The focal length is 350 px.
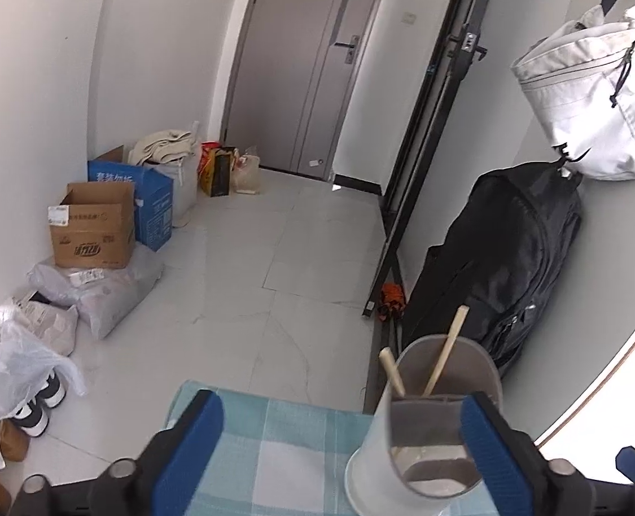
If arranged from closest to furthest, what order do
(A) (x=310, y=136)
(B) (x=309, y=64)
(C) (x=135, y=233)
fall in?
(C) (x=135, y=233) → (B) (x=309, y=64) → (A) (x=310, y=136)

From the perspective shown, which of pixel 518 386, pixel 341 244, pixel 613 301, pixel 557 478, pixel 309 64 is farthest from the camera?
pixel 309 64

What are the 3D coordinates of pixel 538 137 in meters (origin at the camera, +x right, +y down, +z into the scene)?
(0.475, -0.285, 0.623)

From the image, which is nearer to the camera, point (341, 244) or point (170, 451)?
point (170, 451)

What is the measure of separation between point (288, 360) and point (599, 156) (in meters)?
0.922

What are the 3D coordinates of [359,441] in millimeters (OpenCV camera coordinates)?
(47, 209, 357)

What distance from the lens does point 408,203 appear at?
39.87 inches

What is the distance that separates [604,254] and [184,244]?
4.642 feet

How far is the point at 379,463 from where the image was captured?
0.235 metres

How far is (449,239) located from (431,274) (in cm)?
8.6

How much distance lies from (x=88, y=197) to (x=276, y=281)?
30.13 inches

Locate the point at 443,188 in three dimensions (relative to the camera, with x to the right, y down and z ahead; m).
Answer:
(0.449, -0.261, 1.182)

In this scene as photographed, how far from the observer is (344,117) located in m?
2.304

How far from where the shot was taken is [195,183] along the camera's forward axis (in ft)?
5.091

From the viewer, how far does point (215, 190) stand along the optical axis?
73.73 inches

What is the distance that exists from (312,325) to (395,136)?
66.16 inches

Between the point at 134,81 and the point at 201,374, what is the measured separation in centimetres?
122.0

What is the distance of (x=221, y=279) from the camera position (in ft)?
4.140

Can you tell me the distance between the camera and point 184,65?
1.597m

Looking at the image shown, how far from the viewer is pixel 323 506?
0.278 m

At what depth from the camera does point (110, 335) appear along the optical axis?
0.901 meters

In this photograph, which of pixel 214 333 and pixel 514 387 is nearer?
pixel 514 387

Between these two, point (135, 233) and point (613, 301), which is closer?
point (613, 301)
